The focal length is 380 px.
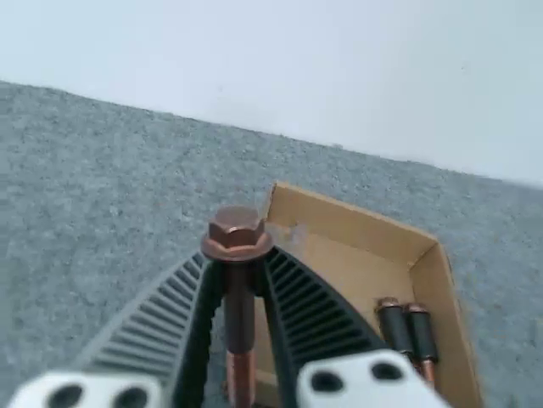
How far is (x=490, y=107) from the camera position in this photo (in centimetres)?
40.9

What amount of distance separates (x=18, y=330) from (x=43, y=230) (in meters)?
0.074

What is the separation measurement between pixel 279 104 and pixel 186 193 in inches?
5.64

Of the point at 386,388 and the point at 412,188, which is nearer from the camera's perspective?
the point at 386,388

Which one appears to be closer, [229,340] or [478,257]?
[229,340]

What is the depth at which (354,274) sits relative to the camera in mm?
301

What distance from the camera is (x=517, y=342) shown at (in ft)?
0.971

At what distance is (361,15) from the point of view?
1.102 ft

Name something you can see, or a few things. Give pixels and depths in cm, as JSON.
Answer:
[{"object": "held bolt", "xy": [237, 236], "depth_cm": 11.2}, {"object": "cardboard box", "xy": [339, 212], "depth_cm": 30.2}]

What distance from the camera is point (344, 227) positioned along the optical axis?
31.0 centimetres

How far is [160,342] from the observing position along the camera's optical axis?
0.085 meters

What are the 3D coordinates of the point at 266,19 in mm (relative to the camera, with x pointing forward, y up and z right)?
(335, 163, -4)

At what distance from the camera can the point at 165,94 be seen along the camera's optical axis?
1.255ft

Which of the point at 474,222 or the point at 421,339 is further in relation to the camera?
the point at 474,222

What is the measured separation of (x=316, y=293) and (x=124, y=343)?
0.047 meters

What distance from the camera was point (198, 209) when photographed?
1.037 feet

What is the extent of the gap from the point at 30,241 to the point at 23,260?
0.015 m

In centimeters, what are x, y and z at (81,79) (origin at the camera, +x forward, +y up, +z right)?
(36.7, 12.1, -18.1)
